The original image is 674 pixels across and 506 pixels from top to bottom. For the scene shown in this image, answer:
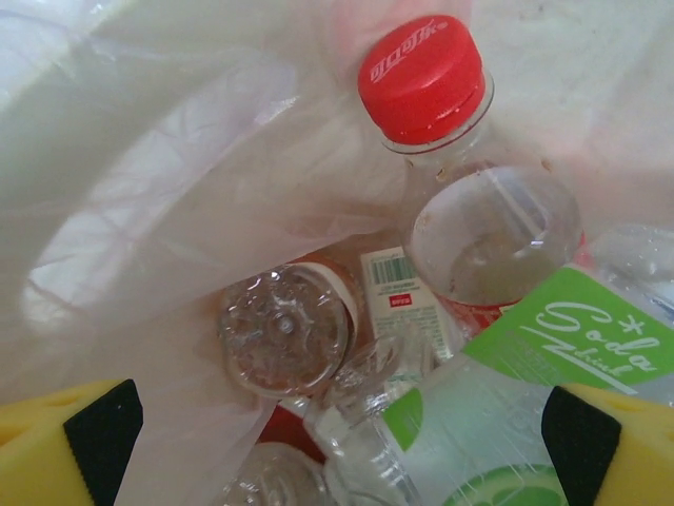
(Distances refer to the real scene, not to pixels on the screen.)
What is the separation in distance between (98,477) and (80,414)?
0.02 metres

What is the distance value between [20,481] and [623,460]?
0.316 feet

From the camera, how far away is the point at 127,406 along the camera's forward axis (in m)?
0.09

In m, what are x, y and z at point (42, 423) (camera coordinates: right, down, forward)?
(-0.050, 0.029, 0.070)

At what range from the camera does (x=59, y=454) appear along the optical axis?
0.07 m

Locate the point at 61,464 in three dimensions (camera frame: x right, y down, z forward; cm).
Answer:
(-4.7, 3.6, 7.0)

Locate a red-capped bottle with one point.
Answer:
(427, 85)

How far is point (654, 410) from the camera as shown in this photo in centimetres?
7.6

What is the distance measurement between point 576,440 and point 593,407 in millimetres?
10

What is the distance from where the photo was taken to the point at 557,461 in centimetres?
8.9

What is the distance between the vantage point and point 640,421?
0.07 m

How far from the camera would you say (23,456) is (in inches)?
2.46

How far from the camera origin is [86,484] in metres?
0.08

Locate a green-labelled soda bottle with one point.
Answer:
(548,353)

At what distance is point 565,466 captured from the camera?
0.283 ft
